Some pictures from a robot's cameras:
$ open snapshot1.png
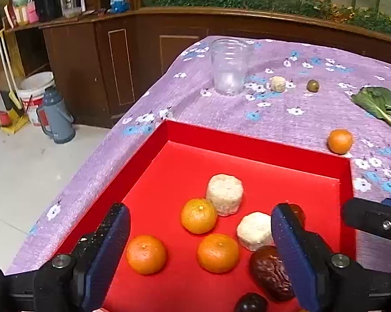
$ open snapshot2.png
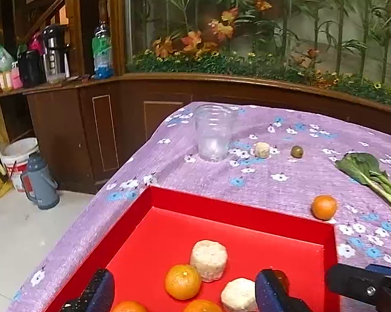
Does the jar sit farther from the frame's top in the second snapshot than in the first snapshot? yes
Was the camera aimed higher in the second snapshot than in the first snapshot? yes
